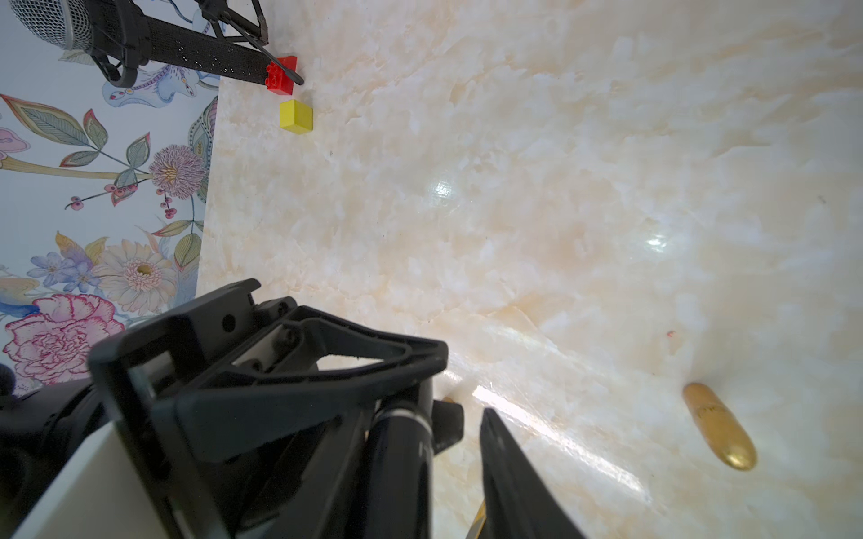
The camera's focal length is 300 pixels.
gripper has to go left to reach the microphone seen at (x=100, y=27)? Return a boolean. True
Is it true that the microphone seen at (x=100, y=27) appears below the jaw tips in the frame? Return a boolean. False
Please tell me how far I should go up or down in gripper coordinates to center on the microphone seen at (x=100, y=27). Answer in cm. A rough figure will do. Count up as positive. 14
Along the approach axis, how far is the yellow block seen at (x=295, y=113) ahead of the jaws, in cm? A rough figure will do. 35
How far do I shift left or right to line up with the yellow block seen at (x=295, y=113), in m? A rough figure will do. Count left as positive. 0.16
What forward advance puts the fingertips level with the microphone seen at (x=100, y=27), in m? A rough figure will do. 0.27
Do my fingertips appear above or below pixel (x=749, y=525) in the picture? Above
